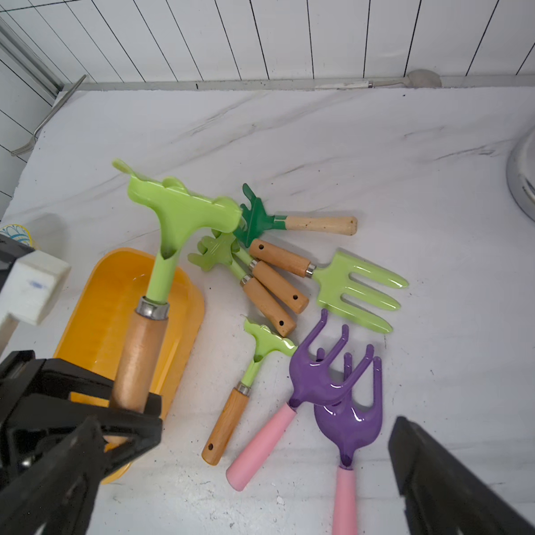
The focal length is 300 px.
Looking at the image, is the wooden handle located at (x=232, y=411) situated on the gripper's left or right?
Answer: For the wooden handle located at (x=232, y=411), it's left.
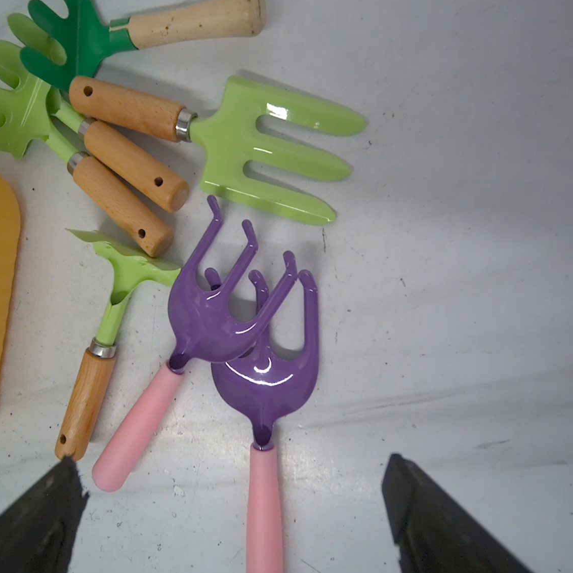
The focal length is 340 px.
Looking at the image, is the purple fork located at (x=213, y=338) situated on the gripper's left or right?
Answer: For the purple fork located at (x=213, y=338), it's left.
